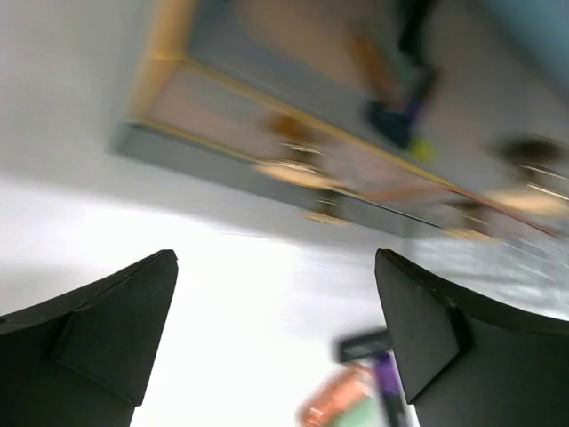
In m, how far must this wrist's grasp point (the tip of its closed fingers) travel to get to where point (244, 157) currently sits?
0.08

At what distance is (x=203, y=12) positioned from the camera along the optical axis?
0.09m

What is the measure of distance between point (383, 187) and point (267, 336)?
0.17 metres

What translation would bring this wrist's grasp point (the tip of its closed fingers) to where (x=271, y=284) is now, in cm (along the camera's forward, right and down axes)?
(15.8, -0.8, 4.2)

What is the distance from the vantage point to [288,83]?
4.77 inches

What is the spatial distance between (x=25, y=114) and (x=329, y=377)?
32.5cm

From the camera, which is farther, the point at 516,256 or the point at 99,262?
the point at 516,256

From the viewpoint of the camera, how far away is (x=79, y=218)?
0.23m

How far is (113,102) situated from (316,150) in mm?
160

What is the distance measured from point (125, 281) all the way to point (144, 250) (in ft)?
0.51

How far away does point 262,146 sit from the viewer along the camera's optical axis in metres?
0.18

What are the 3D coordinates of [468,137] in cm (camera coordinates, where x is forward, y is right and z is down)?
(14.0, 7.4, -3.3)

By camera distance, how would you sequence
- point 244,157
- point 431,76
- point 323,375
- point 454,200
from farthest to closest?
point 323,375
point 454,200
point 244,157
point 431,76

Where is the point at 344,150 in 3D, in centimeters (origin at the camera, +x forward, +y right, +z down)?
(17.2, 2.8, -3.4)

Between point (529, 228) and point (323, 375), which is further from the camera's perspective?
point (323, 375)

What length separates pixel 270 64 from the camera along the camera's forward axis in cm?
11.2

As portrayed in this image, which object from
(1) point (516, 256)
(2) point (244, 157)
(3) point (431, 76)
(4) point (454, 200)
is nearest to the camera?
(3) point (431, 76)

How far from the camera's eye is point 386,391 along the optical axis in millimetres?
367

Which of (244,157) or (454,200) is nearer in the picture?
(244,157)

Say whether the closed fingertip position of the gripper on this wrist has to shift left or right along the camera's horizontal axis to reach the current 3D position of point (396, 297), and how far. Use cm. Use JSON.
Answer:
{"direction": "right", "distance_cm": 4.3}

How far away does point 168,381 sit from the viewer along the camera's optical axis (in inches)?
10.02

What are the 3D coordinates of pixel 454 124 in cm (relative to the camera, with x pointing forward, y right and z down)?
(13.3, 6.4, -3.6)

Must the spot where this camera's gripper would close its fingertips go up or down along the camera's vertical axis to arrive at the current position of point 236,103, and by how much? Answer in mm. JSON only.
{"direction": "up", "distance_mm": 63}

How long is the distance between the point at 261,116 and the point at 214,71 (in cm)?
3.3

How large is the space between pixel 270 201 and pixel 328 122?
0.559 feet

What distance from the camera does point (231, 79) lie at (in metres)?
0.12

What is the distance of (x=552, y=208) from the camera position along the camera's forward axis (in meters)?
0.17
